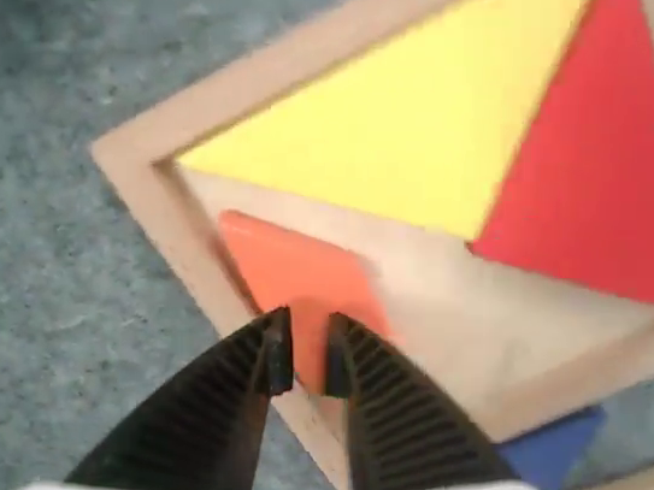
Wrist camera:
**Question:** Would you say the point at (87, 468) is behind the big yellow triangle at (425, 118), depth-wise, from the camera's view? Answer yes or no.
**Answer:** No.

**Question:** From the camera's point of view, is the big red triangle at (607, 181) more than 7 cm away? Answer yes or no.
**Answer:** Yes.

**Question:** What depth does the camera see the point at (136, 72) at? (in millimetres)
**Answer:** Roughly 117 mm.

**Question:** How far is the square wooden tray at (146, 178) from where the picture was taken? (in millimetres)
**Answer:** Estimated at 117 mm.

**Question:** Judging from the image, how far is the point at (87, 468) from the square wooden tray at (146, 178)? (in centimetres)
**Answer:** The distance is about 6.0 cm.

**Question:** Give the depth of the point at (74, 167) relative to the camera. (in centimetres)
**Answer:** Roughly 12.4 cm from the viewpoint.

